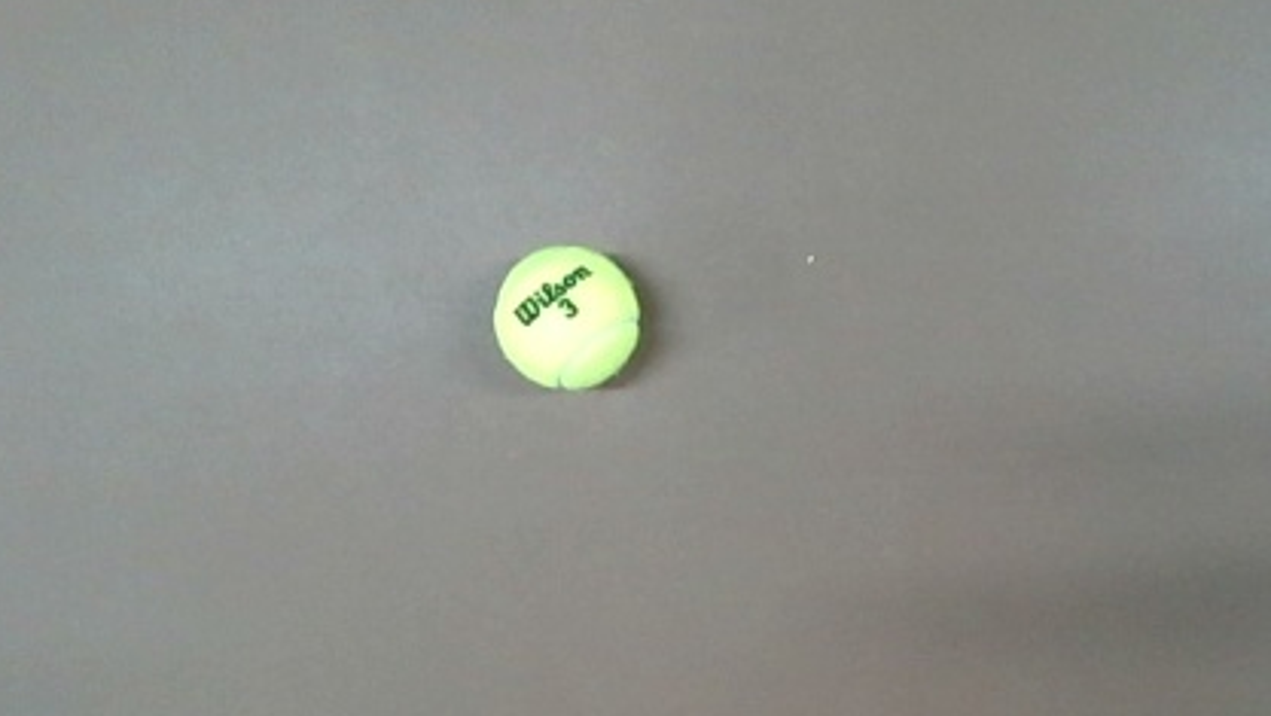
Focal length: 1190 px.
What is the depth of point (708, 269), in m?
0.601
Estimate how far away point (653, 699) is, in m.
0.636
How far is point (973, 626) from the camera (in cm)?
62.6
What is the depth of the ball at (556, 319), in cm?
55.9
